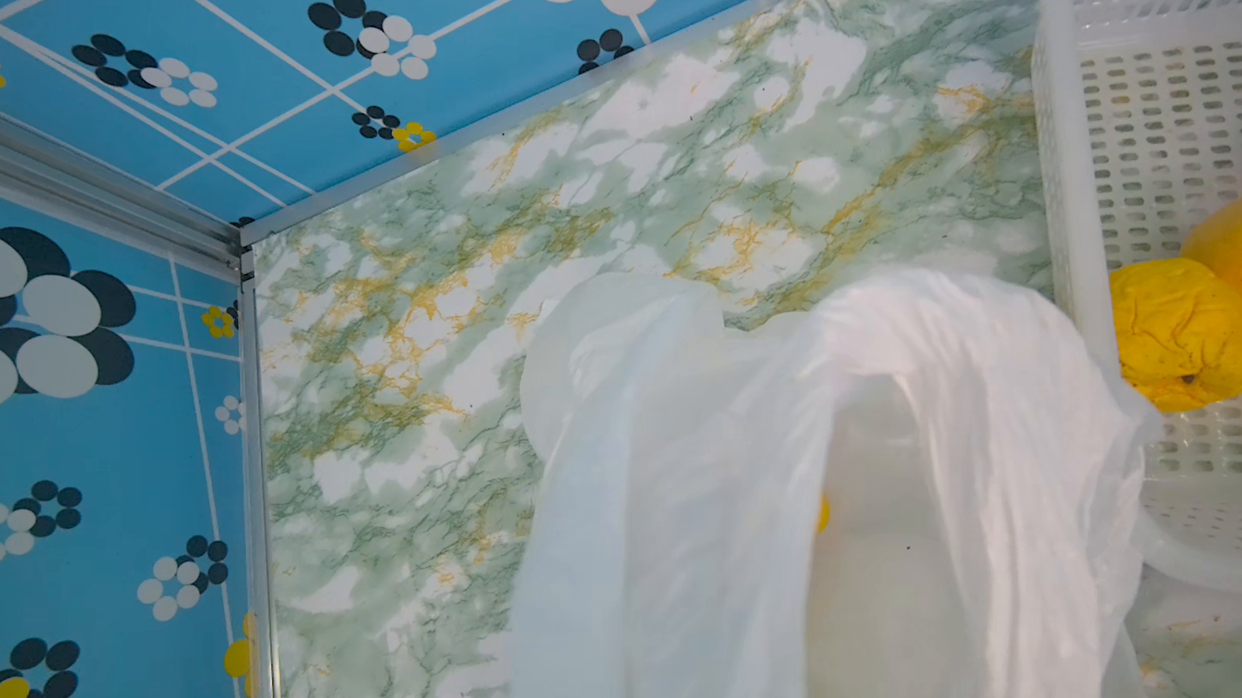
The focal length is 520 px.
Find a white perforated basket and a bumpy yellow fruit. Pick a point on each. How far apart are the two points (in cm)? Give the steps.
White perforated basket: at (1192, 41), depth ≈ 33.4 cm
Bumpy yellow fruit: at (1187, 337), depth ≈ 25.1 cm
Gap in the image plane ≈ 20.6 cm
Depth gap = 33.4 - 25.1 = 8.3 cm
Distance = √(gap in the image plane² + depth gap²) = √(20.6² + 8.3²) = 22.2 cm
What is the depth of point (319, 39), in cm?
38.8
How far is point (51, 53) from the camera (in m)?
0.351
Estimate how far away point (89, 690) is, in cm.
36.5
